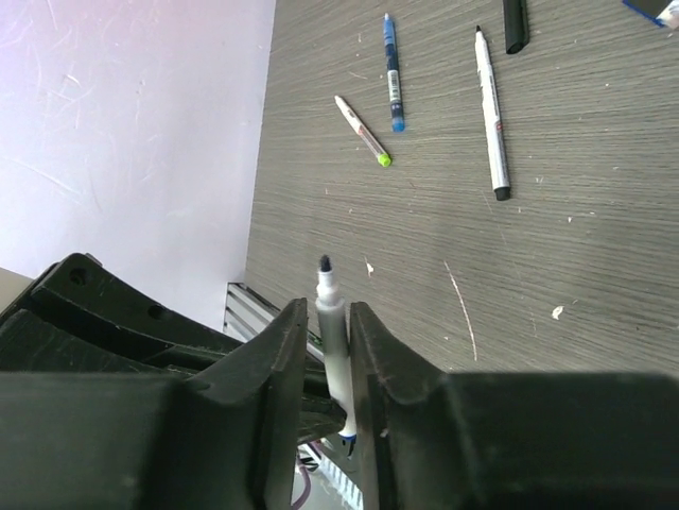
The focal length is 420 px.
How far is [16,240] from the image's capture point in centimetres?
55.9

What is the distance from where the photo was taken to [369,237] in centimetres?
41.5

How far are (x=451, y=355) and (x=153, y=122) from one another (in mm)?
538

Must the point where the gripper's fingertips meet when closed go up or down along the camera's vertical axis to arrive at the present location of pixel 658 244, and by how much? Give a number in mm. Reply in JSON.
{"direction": "up", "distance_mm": 26}

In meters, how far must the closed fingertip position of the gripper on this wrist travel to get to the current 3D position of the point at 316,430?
0.05

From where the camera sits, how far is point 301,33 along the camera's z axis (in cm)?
54.8

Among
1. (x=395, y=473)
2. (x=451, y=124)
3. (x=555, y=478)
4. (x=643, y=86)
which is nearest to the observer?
(x=555, y=478)

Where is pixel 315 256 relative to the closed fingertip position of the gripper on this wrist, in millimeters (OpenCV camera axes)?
(-20, -22, 351)

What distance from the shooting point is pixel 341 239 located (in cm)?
45.8

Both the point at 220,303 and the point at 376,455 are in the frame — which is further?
the point at 220,303

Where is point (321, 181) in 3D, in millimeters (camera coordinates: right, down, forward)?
(-14, -93, 494)

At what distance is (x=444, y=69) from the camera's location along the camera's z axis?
339 mm

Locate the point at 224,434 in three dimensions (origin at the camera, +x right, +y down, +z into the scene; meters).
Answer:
(-0.013, 0.021, 0.049)

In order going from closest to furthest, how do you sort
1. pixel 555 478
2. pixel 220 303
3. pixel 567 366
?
pixel 555 478, pixel 567 366, pixel 220 303

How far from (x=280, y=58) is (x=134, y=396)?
2.118 ft

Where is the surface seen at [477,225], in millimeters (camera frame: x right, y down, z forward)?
(107, -25, 308)

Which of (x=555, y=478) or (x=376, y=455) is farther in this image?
(x=376, y=455)

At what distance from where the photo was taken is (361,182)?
1.406ft

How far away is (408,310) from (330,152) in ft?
0.71

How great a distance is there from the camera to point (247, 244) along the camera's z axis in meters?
0.73

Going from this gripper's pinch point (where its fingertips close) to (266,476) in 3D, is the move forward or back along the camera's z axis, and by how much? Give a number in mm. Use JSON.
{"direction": "back", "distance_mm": 81}

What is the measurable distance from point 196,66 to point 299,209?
29.4 cm

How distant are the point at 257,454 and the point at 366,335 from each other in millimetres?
50

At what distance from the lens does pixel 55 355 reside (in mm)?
138

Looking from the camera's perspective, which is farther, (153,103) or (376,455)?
(153,103)

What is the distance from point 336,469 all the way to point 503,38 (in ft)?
1.39

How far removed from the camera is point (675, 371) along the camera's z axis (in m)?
0.21
